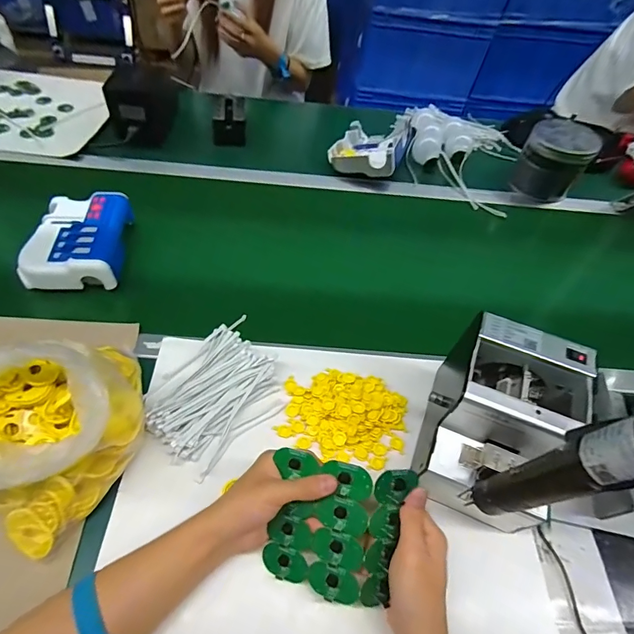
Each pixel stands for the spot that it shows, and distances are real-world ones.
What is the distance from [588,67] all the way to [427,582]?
1377 mm

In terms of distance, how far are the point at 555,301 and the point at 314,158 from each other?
87.5 centimetres

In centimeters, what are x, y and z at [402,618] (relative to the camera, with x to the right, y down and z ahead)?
(7.6, 27.0, 32.4)

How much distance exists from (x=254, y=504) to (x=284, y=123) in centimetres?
125.0

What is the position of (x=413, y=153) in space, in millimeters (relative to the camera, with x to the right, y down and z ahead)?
(208, -353, 920)

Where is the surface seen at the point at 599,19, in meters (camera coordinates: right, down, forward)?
(1.073, -1.119, 1.686)

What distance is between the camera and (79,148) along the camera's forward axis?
83.8cm

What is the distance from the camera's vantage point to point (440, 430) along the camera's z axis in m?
0.424

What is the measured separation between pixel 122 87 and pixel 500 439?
92.0 centimetres

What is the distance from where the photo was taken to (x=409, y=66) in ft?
5.977

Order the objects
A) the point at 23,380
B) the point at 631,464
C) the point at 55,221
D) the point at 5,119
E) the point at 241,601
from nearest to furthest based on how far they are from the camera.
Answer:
the point at 631,464 → the point at 241,601 → the point at 23,380 → the point at 55,221 → the point at 5,119

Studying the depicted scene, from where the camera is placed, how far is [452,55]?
5.879ft

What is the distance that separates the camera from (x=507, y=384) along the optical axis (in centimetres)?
43.9

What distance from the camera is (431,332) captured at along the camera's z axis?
110.5 centimetres

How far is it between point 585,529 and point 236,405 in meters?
0.444

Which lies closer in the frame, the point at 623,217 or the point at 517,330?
the point at 517,330

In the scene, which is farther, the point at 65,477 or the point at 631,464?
the point at 65,477

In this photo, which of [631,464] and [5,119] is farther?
[5,119]

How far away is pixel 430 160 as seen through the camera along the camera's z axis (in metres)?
0.901

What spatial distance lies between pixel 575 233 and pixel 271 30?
93.2 centimetres

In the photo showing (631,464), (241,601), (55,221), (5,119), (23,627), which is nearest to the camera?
(631,464)

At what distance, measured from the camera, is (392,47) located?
177.3cm

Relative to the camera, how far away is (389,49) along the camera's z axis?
1776 mm
